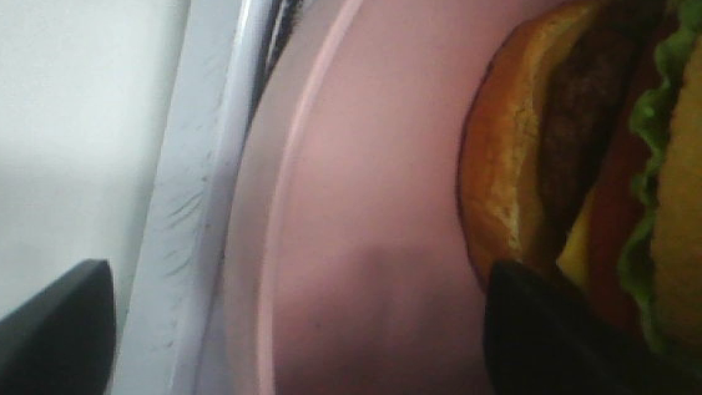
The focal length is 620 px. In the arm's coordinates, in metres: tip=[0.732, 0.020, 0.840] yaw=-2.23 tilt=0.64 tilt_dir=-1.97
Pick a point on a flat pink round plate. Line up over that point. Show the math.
Flat pink round plate: pixel (365, 217)
Where the gripper would land: (211, 245)
Gap right in the picture ~ 0.046 m
Gap up in the picture ~ -0.001 m
Picture right, in the arm's axes = (cos(yaw), sin(yaw)) = (cos(-2.23), sin(-2.23)) = (-0.612, -0.790)
Picture up, in the arm's axes = (-sin(yaw), cos(yaw)) = (0.790, -0.612)
Move = gap right * picture right + gap up * picture up = 0.046 * (-0.612, -0.790) + (-0.001) * (0.790, -0.612) = (-0.029, -0.036) m
Target = tip + move = (0.732, 0.020) + (-0.029, -0.036) = (0.703, -0.016) m
Distance to move = sqrt((-0.029)**2 + (-0.036)**2) = 0.046 m
Lined up already (within 0.02 m)? 0.046 >= 0.02, so no
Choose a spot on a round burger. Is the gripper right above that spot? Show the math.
Round burger: pixel (565, 142)
Where the gripper would land: (211, 245)
Gap right in the picture ~ 0.084 m
Gap up in the picture ~ 0.022 m
Picture right, in the arm's axes = (cos(yaw), sin(yaw)) = (cos(-2.23), sin(-2.23)) = (-0.612, -0.790)
Picture up, in the arm's axes = (-sin(yaw), cos(yaw)) = (0.790, -0.612)
Move = gap right * picture right + gap up * picture up = 0.084 * (-0.612, -0.790) + 0.022 * (0.790, -0.612) = (-0.034, -0.080) m
Target = tip + move = (0.732, 0.020) + (-0.034, -0.080) = (0.698, -0.060) m
Distance to move = sqrt((-0.034)**2 + (-0.080)**2) = 0.087 m
Lined up (within 0.02 m)? 0.087 >= 0.02, so no
